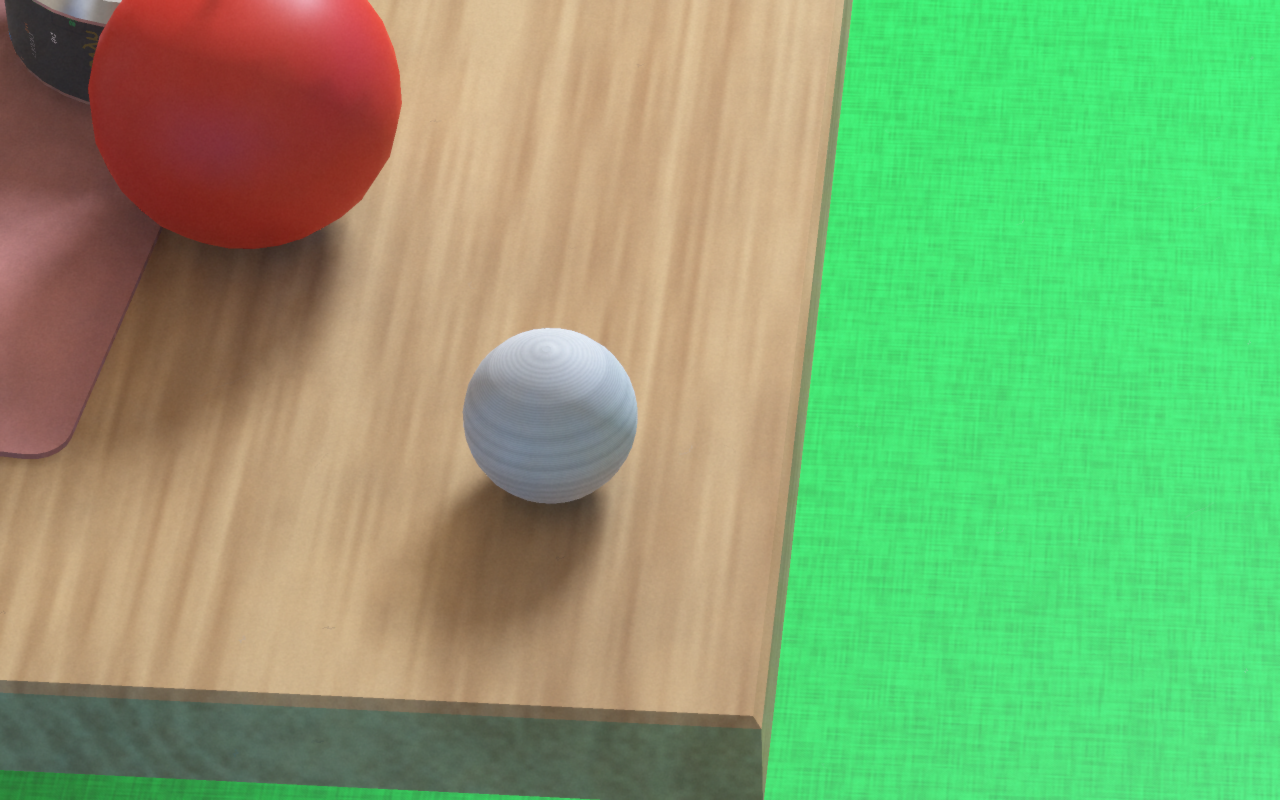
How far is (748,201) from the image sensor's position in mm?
1222

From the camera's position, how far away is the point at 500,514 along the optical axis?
3.733 feet

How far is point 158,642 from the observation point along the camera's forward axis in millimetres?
1109

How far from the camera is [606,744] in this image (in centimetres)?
109.3

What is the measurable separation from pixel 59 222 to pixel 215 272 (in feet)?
0.144

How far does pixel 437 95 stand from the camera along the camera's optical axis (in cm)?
125.8

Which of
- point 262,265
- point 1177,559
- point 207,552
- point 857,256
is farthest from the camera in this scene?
point 857,256

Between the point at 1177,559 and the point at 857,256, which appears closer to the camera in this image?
the point at 1177,559

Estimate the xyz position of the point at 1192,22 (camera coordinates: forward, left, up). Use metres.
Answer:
(2.338, -0.260, 0.177)

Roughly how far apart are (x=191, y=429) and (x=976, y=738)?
86.3 cm

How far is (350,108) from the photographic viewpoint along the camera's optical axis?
46.25 inches

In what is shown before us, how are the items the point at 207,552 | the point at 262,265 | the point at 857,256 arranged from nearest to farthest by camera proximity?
1. the point at 207,552
2. the point at 262,265
3. the point at 857,256

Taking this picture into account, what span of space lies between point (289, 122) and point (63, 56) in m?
0.102

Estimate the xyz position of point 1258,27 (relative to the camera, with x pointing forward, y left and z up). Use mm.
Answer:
(2334, -290, 175)

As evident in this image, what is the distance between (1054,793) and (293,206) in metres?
0.841

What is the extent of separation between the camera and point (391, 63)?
119.3 cm

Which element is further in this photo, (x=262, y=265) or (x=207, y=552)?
(x=262, y=265)

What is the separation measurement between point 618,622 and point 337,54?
0.160 m

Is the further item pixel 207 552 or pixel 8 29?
pixel 8 29

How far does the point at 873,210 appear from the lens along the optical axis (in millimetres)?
2239

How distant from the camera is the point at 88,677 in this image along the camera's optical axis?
110.1 cm

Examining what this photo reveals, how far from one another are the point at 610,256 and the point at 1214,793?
80.6cm

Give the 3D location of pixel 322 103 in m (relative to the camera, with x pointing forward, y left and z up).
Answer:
(1.170, 0.075, 0.070)
